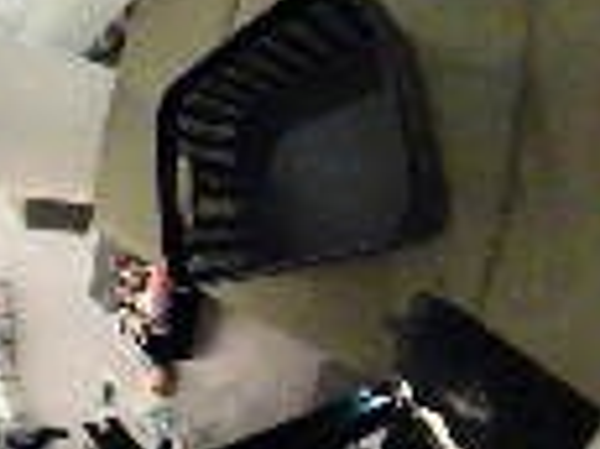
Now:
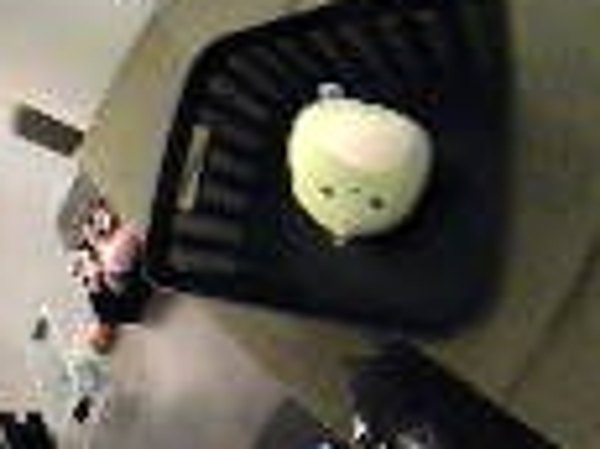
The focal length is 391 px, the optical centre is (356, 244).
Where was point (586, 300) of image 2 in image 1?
[523, 189]
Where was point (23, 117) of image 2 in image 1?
[28, 210]
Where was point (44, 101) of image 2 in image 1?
[42, 188]
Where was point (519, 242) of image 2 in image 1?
[455, 162]
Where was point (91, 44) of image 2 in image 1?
[70, 125]
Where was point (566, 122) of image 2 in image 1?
[465, 52]
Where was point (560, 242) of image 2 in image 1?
[488, 150]
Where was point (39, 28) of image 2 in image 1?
[19, 126]
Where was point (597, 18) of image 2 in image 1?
out of view
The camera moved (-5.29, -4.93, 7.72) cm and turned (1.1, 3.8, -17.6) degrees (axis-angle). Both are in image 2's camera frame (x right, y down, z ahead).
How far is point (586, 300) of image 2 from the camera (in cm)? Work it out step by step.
Match in image 1: (523, 189)
Lens distortion: too large to triangulate
Estimated depth ~ 32.6 cm
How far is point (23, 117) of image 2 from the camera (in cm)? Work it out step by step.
Match in image 1: (28, 210)
Lens distortion: too large to triangulate
Estimated depth ~ 164.8 cm
